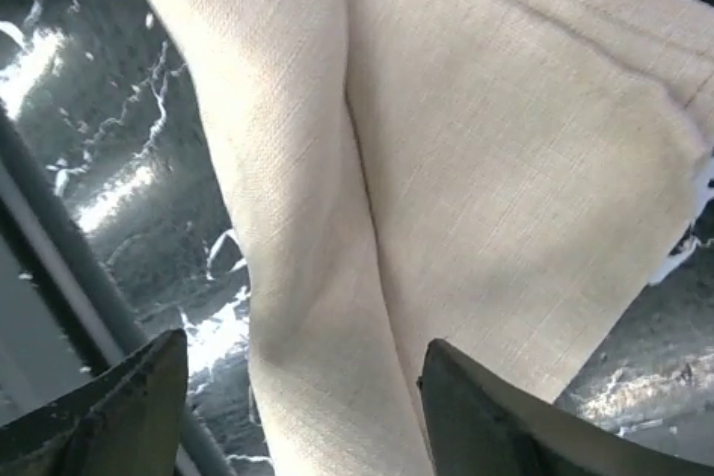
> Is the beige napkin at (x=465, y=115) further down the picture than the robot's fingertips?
No.
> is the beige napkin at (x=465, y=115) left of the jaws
No.
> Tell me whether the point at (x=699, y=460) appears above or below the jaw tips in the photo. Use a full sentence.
In the photo, the point at (x=699, y=460) is below the jaw tips.
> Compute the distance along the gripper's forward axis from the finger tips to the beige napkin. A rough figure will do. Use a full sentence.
Along where the gripper points, the separation between its tips and the beige napkin is 0.05 metres.
